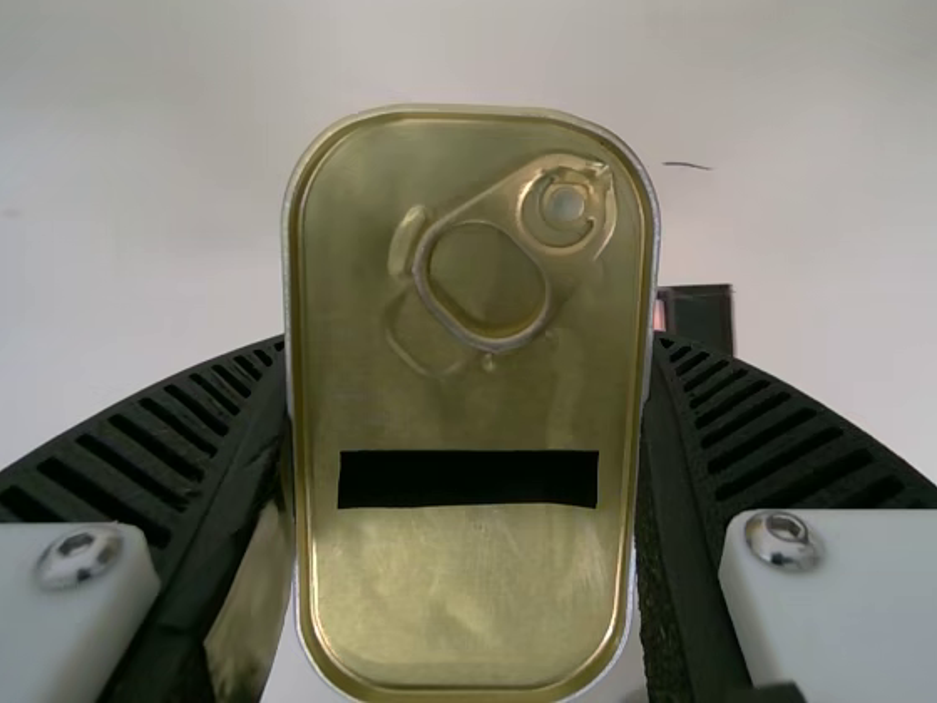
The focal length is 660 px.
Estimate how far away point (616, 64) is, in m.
0.295
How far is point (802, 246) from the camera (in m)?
0.316
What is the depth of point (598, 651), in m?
0.109
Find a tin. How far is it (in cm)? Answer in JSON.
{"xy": [472, 246], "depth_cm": 10.0}
